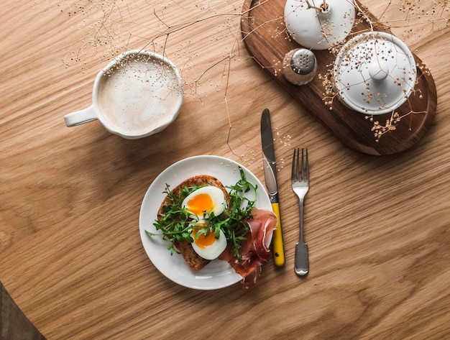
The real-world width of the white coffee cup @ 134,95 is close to 111 millimeters.
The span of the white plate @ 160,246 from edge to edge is 178 millimeters.
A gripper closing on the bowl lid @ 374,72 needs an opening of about 104 millimeters.
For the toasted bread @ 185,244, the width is 96 millimeters.
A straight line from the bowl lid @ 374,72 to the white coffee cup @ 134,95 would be 313 millimeters long.
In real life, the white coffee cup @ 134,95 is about 164 millimeters long.
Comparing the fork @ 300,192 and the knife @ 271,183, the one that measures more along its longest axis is the knife.
